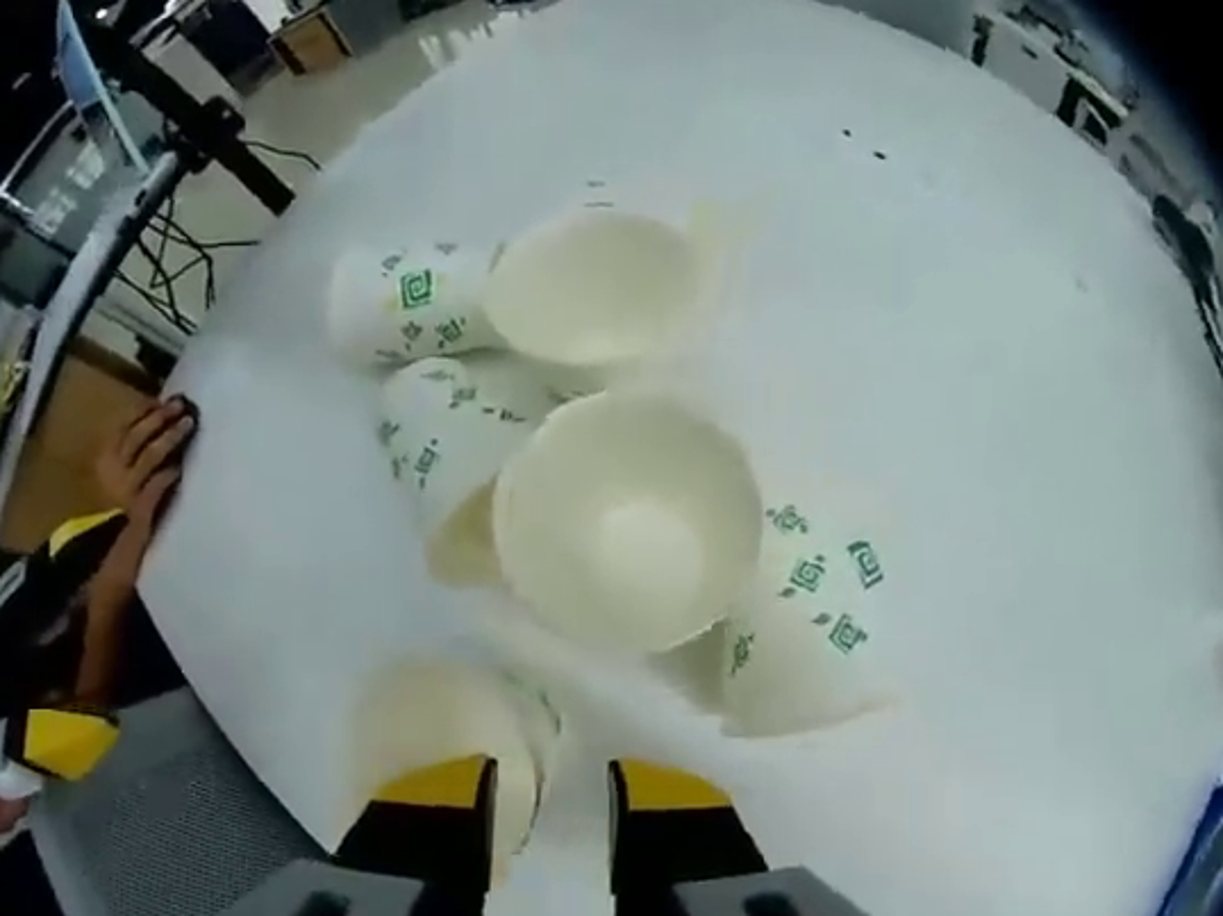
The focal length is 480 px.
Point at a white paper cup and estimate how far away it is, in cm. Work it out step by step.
Pixel: (628, 508)
Edges: (541, 621), (714, 428)
Span in the image = √((714 - 541)² + (621 - 428)²) = 259 px
Actual span ≈ 7.1 cm
Depth = focal length · actual span / span in the image = 480 · 7.1 / 259 = 13.2 cm
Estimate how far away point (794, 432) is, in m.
0.194
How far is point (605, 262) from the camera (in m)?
0.151
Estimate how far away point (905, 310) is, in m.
0.188
